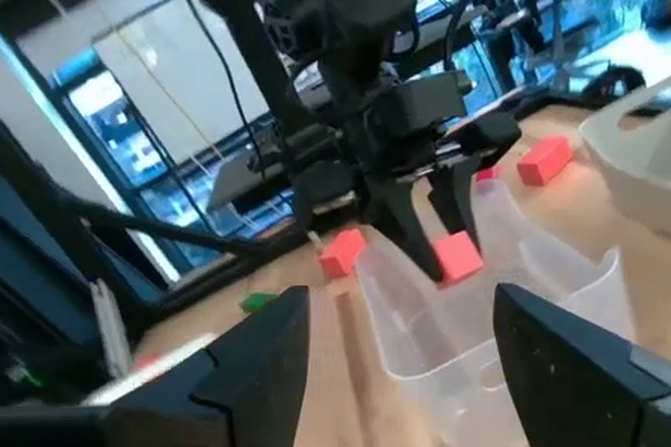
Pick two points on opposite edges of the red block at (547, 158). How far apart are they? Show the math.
Real size: about 7.1 cm
Edge pixels: (523, 181), (567, 140)
Apparent size = sqrt((567 - 523)^2 + (181 - 140)^2) = 60 px
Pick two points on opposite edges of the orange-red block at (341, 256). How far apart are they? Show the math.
Real size: about 6.7 cm
Edge pixels: (325, 273), (362, 236)
Apparent size = sqrt((362 - 325)^2 + (273 - 236)^2) = 52 px
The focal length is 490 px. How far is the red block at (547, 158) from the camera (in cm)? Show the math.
Distance from the camera = focal length * real size / apparent size = 490 * 7.1 / 60 = 58.0 cm
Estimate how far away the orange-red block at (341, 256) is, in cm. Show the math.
Distance from the camera = focal length * real size / apparent size = 490 * 6.7 / 52 = 63.1 cm
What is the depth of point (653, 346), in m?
0.295
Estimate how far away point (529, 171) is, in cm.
54.1
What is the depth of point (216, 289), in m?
0.766
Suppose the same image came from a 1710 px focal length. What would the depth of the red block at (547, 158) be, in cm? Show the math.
Distance from the camera = focal length * real size / apparent size = 1710 * 7.1 / 60 = 202.3 cm
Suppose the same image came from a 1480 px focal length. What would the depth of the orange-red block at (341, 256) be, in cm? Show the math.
Distance from the camera = focal length * real size / apparent size = 1480 * 6.7 / 52 = 190.7 cm
